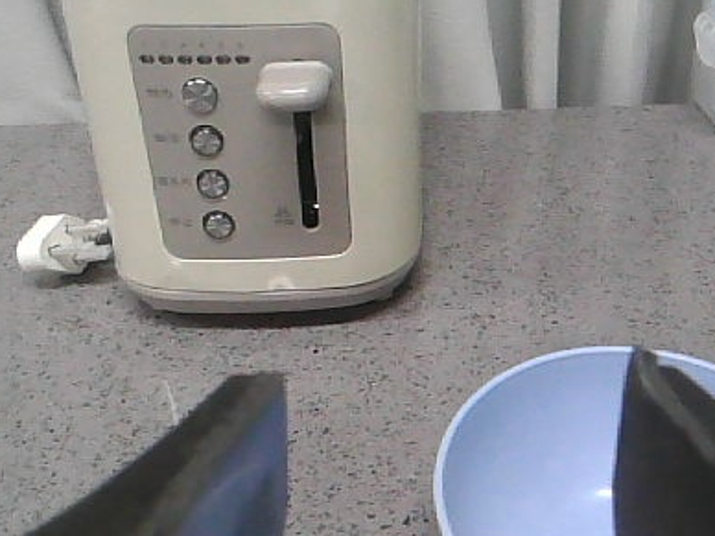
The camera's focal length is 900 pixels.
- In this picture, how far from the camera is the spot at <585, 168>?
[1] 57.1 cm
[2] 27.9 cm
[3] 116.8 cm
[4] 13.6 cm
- [1] 57.1 cm
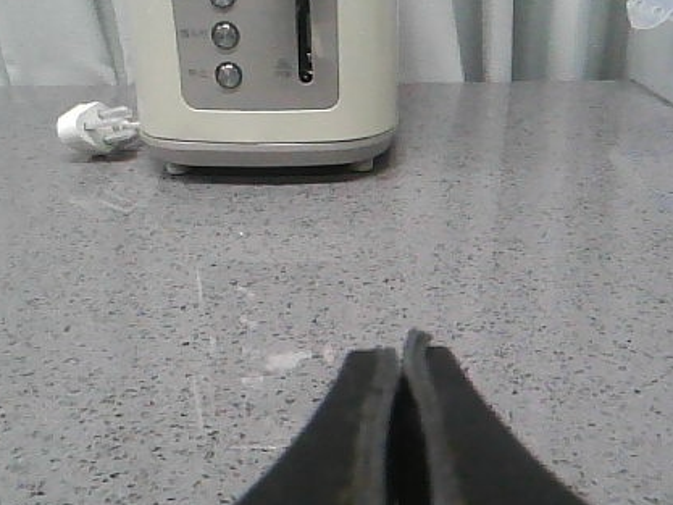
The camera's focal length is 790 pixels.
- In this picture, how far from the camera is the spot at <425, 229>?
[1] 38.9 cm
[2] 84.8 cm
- [1] 38.9 cm
